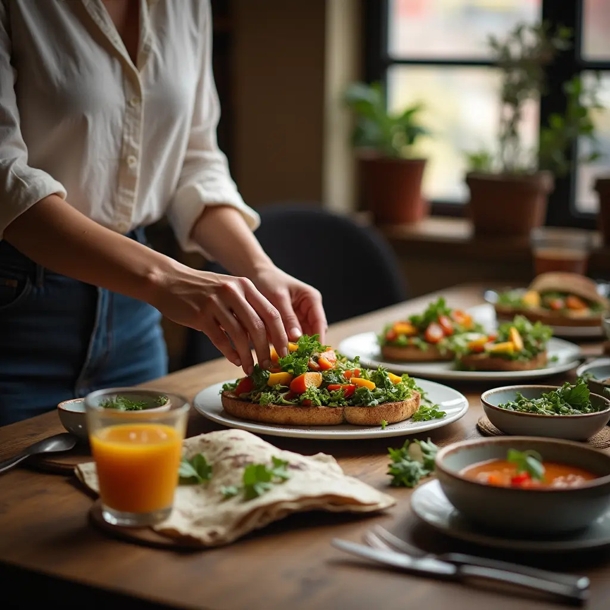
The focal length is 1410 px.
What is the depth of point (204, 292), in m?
1.404
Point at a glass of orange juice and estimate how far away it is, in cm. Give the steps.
Pixel: (136, 451)
Edges: (133, 388), (138, 526)
Apparent size = sqrt((138 - 133)^2 + (526 - 388)^2) = 138 px
Actual size ≈ 11.1 cm
Distance = focal length * actual size / apparent size = 1410 * 11.1 / 138 = 113.4 cm
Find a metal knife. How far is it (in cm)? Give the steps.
Pixel: (462, 570)
Edges: (332, 545), (587, 594)
Apparent size = sqrt((587 - 332)^2 + (594 - 545)^2) = 260 px
Actual size ≈ 19.7 cm
Distance = focal length * actual size / apparent size = 1410 * 19.7 / 260 = 106.8 cm
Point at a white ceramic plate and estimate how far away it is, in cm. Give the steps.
Pixel: (341, 430)
Edges: (205, 416), (463, 413)
Apparent size = sqrt((463 - 205)^2 + (416 - 413)^2) = 258 px
Actual size ≈ 25.2 cm
Distance = focal length * actual size / apparent size = 1410 * 25.2 / 258 = 137.7 cm
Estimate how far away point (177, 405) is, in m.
1.175
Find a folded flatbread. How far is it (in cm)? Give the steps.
Pixel: (261, 510)
Edges: (90, 488), (392, 498)
Apparent size = sqrt((392 - 90)^2 + (498 - 488)^2) = 302 px
Actual size ≈ 25.3 cm
Distance = focal length * actual size / apparent size = 1410 * 25.3 / 302 = 118.1 cm
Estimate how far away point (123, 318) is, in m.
1.785
